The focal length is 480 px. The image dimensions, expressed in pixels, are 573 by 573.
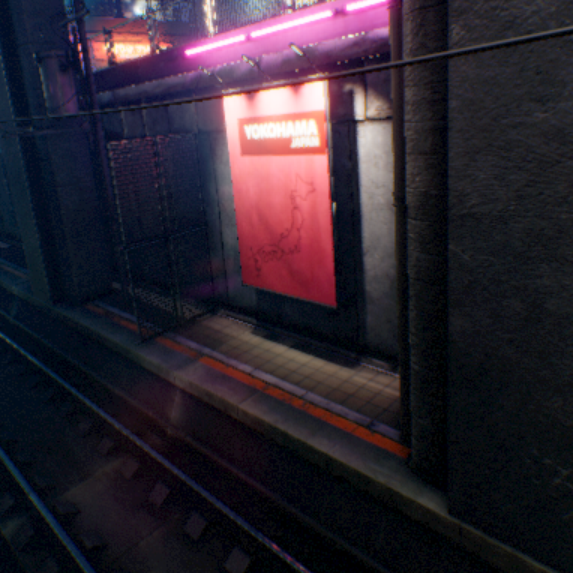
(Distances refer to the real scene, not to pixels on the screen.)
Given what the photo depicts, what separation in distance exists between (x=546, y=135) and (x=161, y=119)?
10.2 meters

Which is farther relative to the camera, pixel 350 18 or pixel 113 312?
pixel 113 312

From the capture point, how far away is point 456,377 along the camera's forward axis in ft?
19.8

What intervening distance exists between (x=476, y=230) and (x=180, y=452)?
759 centimetres

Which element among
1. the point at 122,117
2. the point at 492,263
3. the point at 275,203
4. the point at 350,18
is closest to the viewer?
the point at 492,263

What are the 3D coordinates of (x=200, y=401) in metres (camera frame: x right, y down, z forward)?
(-1.84, 2.33, 10.12)

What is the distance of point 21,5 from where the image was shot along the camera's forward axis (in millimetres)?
11380

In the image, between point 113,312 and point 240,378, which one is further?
point 113,312

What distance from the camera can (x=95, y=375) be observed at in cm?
1237

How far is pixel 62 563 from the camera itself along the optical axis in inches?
293

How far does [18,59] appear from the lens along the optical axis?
39.7 feet

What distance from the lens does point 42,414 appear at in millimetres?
11251

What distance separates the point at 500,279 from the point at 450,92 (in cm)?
200

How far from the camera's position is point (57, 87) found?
1085 cm

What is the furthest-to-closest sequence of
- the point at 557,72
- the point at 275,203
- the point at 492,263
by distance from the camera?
the point at 275,203 → the point at 492,263 → the point at 557,72

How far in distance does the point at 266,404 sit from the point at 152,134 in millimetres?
8173

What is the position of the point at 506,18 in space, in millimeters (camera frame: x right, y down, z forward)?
(1991, -2470, 4423)

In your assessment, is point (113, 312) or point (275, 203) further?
point (113, 312)

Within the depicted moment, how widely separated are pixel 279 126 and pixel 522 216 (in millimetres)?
5353

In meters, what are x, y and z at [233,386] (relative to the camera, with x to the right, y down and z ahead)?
(-1.12, 1.93, 9.76)

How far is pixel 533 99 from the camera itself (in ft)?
14.9

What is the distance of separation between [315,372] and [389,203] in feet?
12.1

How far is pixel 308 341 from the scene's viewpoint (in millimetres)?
11228
